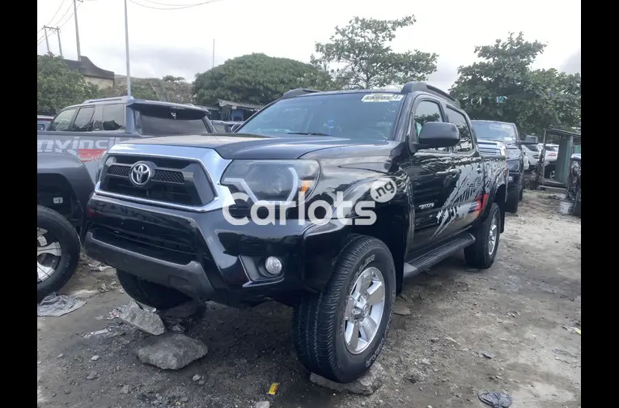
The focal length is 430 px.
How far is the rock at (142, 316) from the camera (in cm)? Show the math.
Edge pixels: (121, 311), (166, 329)
Actual span ≈ 36.3 cm
Span in pixels = √((166 - 121)² + (329 - 311)²) = 48 px
Depth = focal length · actual span / span in pixels = 430 · 36.3 / 48 = 325.2 cm
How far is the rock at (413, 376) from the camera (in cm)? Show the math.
Edge pixels: (403, 376), (425, 376)
Actual span ≈ 14.1 cm
Span in pixels = 425 - 403 = 22 px
Depth = focal length · actual span / span in pixels = 430 · 14.1 / 22 = 275.6 cm
